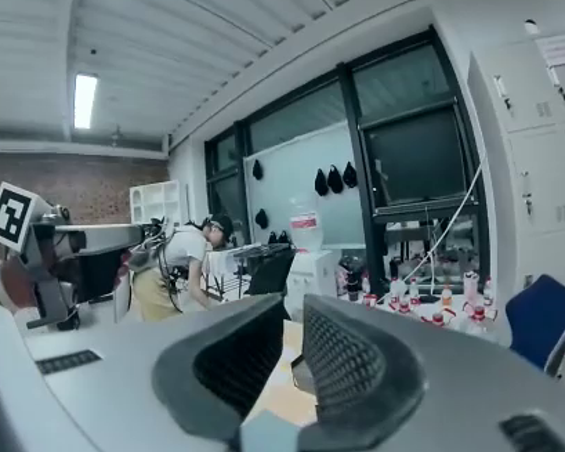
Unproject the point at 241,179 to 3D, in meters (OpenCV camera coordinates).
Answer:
(-0.592, -0.654, 2.874)

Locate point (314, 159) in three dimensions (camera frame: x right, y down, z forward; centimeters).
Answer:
(33.8, -70.7, 213.4)

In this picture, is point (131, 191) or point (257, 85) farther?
point (131, 191)

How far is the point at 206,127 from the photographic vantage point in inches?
116.92

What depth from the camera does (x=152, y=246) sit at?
129.1 cm

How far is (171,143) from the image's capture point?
361.5 centimetres

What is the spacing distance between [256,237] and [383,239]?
170.0cm

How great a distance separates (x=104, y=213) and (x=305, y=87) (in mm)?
3910

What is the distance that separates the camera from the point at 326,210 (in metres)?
2.126

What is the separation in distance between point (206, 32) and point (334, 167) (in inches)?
72.03

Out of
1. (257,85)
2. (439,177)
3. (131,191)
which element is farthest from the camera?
(131,191)

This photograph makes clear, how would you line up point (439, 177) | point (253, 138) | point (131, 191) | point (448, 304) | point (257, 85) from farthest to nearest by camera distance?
point (131, 191)
point (253, 138)
point (257, 85)
point (439, 177)
point (448, 304)

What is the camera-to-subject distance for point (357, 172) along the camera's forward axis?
1734mm

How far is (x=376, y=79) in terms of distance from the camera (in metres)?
1.597

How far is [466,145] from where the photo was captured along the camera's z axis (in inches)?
45.34

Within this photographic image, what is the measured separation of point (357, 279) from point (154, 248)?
159.9 centimetres

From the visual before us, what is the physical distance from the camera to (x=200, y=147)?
3483 mm

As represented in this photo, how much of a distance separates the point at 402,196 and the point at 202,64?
2.563 metres

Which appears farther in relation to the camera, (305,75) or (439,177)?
(305,75)

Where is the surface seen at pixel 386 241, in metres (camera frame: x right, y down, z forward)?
(0.955, 0.160, 1.816)

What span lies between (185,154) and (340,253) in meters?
3.124

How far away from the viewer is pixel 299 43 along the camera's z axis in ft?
5.080

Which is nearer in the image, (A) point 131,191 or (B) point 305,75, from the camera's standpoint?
(B) point 305,75
